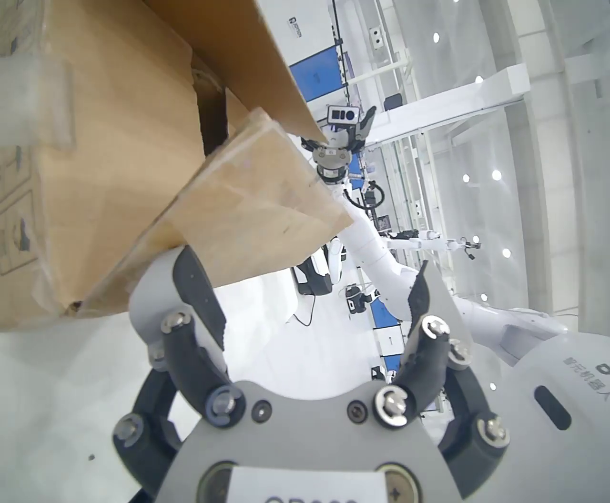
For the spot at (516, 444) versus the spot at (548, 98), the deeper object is the spot at (548, 98).
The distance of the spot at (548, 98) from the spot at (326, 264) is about 21.4 ft.
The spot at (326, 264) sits 7.8 ft from the camera.
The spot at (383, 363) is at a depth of 20.8 ft.
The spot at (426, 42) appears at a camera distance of 17.8 ft.
